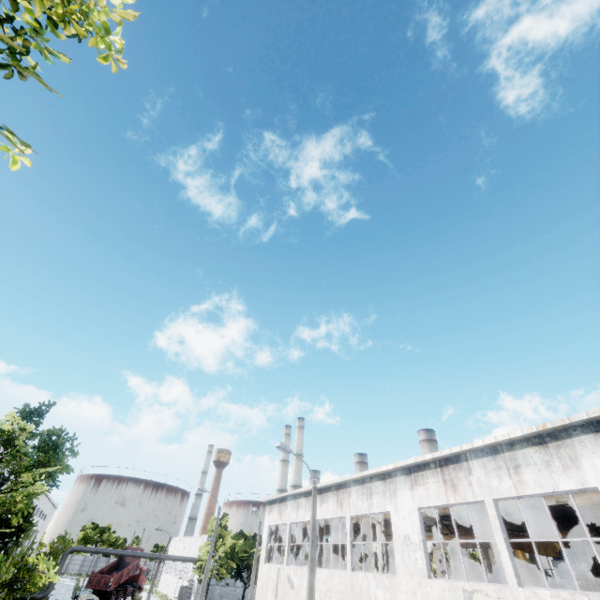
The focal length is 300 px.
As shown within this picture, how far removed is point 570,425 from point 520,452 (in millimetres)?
2191

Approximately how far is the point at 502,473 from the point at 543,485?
1.46 metres

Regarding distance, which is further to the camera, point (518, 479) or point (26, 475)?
point (518, 479)

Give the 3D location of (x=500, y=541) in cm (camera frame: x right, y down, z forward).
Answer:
(769, 928, 1153)

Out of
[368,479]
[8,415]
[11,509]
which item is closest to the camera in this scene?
[11,509]

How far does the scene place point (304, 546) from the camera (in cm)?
4003

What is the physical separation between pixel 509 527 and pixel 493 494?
21521 millimetres

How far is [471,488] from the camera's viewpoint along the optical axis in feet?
43.2

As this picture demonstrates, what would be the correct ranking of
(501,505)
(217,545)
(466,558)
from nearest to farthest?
(501,505), (466,558), (217,545)

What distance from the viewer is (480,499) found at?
41.7ft

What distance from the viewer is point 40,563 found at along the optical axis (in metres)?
9.35

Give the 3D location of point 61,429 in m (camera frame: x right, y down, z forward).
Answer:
(-8.89, 4.84, 11.18)

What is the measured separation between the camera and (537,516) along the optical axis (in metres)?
24.5

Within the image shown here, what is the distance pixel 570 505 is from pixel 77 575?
4022 inches

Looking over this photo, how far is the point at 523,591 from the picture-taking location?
34.2ft

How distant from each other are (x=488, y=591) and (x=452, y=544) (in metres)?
24.7

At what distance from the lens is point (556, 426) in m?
11.0

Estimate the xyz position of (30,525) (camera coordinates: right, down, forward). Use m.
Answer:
(-9.25, 7.74, 10.30)

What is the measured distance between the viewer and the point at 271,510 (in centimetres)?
2778

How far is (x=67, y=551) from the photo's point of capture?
3456cm

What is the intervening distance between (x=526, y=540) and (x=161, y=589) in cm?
6909

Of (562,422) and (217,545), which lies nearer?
(562,422)

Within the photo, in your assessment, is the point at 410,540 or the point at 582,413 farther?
the point at 410,540
